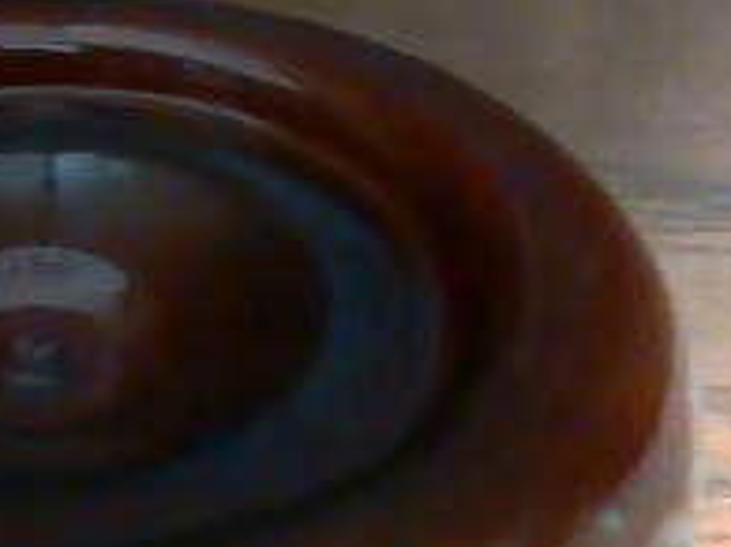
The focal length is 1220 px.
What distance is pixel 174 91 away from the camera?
8.7 cm

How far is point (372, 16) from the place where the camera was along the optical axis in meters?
0.097

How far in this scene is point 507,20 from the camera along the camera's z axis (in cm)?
9.9

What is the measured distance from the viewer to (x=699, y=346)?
0.398 ft

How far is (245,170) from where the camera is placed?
0.284 ft

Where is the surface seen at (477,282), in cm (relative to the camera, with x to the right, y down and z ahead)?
(0.7, 0.1, 8.2)

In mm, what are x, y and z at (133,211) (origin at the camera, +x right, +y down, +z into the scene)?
(-16, -4, 86)

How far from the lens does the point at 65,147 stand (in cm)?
8.5

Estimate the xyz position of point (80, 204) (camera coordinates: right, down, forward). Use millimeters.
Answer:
(-20, -5, 85)

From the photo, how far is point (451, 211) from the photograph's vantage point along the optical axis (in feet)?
0.280

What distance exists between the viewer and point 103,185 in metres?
0.085

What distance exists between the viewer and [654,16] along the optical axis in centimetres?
10.2
